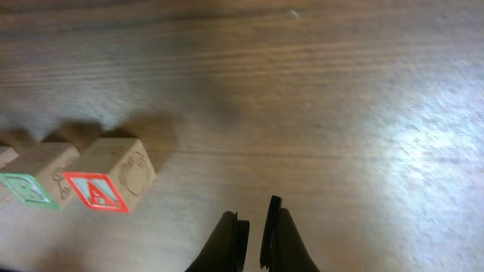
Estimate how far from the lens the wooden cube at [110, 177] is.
About 0.120 meters from the camera.
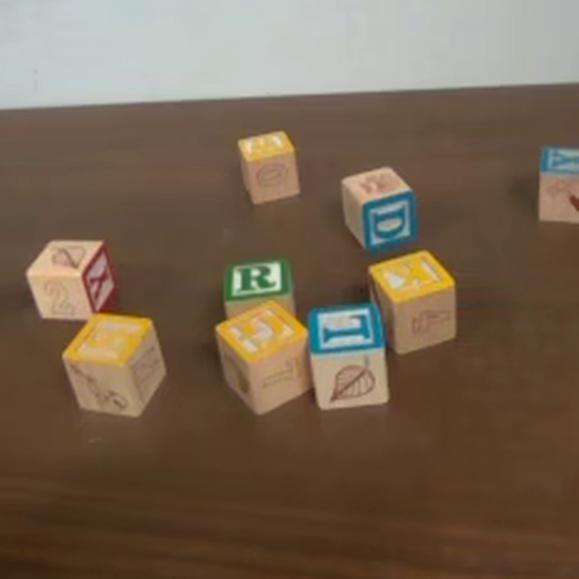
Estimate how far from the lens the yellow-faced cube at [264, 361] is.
About 0.332 meters from the camera.
